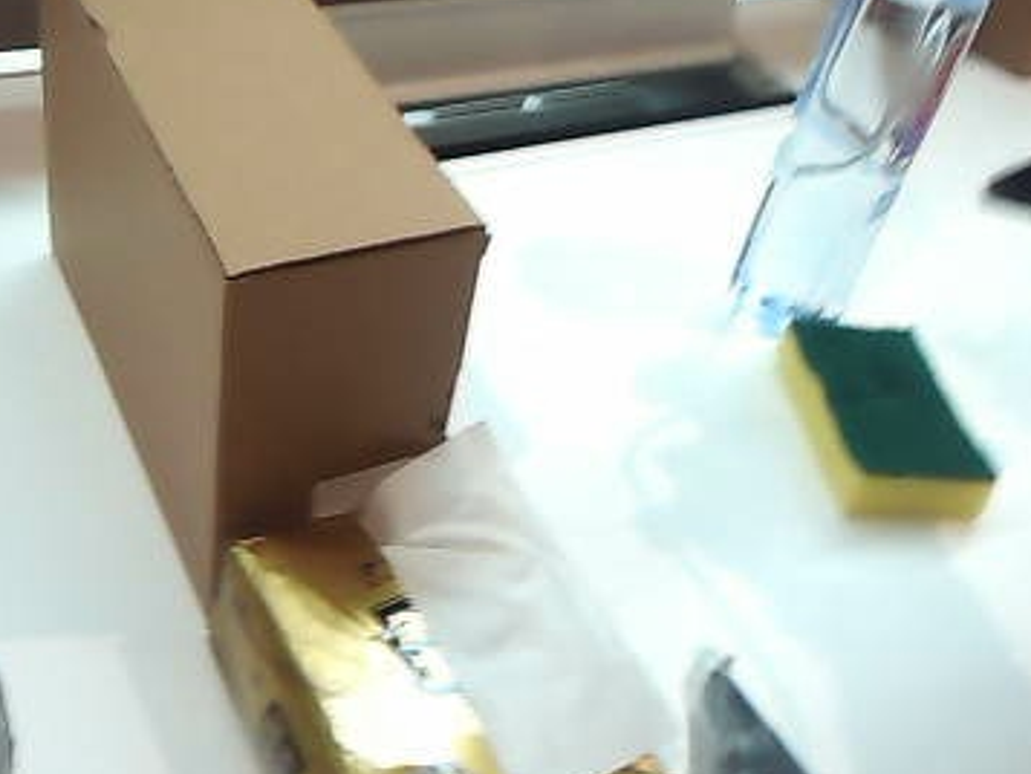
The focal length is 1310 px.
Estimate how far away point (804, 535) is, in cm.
57.8
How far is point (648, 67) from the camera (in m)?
0.92
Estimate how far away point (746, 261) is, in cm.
69.6
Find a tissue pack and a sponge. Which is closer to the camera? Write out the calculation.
Tissue pack: pixel (376, 752), depth ~ 39.6 cm
Sponge: pixel (896, 451), depth ~ 59.2 cm
Compare the depths: 39.6 < 59.2
Answer: tissue pack
